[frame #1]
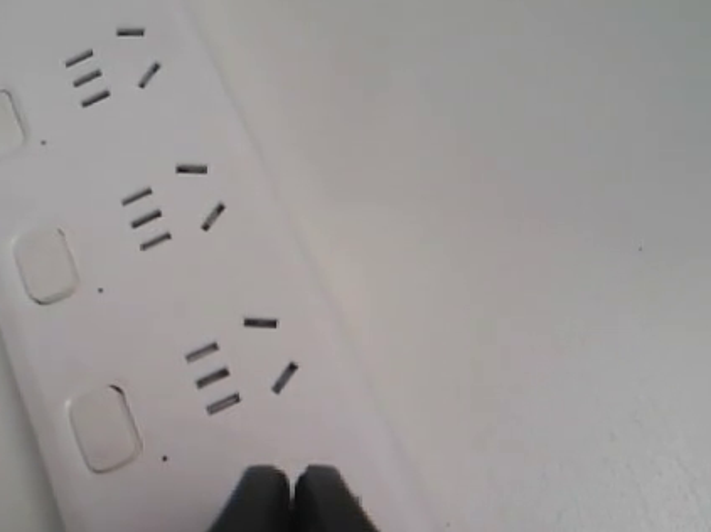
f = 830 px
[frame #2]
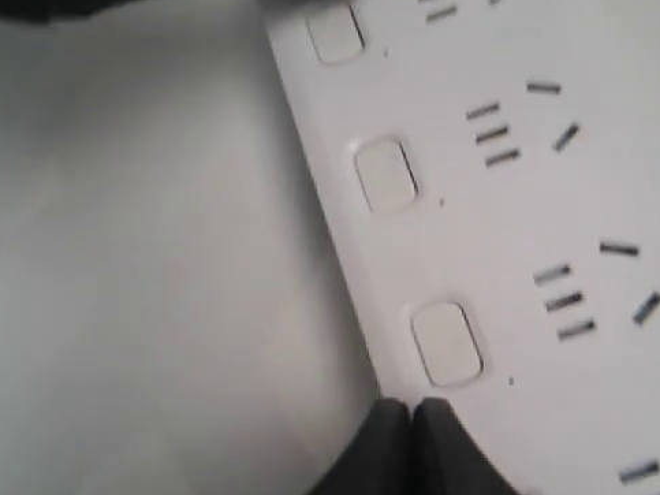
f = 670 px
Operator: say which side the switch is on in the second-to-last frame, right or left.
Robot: left
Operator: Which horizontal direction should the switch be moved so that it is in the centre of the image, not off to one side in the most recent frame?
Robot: left
